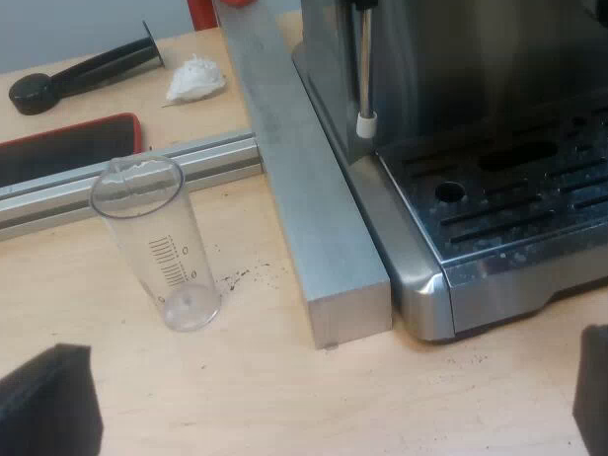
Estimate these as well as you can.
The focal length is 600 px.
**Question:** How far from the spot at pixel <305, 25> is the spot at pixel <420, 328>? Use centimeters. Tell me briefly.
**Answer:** Best guess: 26.2 cm.

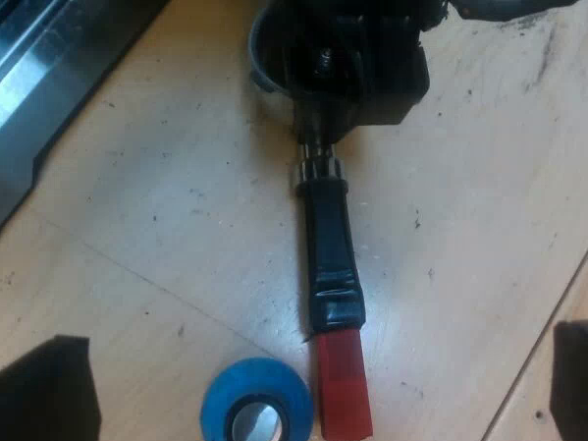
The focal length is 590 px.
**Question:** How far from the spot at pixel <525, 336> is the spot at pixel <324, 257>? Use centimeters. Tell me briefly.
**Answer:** Best guess: 11.2 cm.

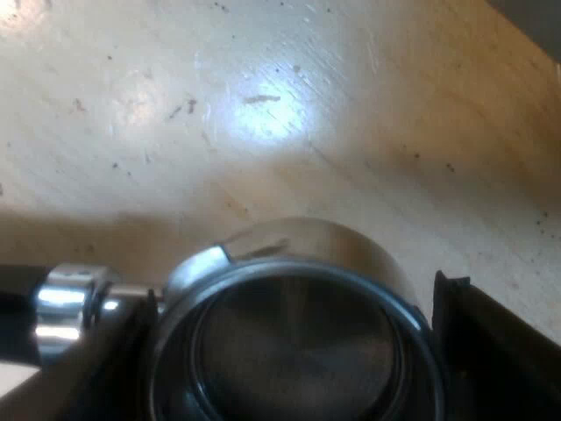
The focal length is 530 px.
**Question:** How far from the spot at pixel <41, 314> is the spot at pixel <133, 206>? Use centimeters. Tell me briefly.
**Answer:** Best guess: 4.6 cm.

